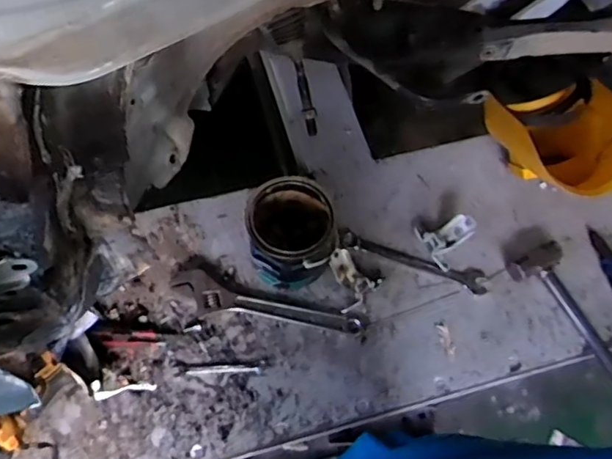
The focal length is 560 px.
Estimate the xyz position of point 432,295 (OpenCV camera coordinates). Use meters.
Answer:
(0.242, 0.125, 1.082)

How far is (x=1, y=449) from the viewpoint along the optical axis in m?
0.887

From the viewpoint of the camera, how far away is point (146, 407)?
985 millimetres

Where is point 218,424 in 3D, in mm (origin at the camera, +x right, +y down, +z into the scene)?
(-154, 340, 980)

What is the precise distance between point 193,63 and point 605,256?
88.5cm

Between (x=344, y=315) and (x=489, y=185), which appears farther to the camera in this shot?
(x=489, y=185)

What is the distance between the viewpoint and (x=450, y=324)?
3.512 feet

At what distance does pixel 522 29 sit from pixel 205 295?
2.373ft

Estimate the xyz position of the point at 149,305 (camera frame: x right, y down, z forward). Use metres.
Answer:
(-0.298, 0.144, 1.064)

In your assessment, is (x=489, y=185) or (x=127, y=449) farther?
(x=489, y=185)

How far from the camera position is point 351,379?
1.046 meters

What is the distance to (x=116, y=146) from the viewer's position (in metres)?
0.488

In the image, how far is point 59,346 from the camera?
0.681 m

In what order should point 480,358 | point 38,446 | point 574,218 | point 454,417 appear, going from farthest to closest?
point 454,417 → point 574,218 → point 480,358 → point 38,446

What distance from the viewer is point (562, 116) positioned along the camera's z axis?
3.707 feet

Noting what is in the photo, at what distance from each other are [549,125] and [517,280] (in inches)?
12.93

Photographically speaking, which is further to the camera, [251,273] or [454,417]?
[454,417]

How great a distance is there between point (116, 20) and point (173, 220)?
2.967 ft

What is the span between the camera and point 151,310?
105.9 cm

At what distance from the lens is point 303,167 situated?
1256 millimetres

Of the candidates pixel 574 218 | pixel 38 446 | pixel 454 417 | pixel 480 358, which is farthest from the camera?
pixel 454 417

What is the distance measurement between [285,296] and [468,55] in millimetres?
541

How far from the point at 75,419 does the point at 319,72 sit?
0.818 metres
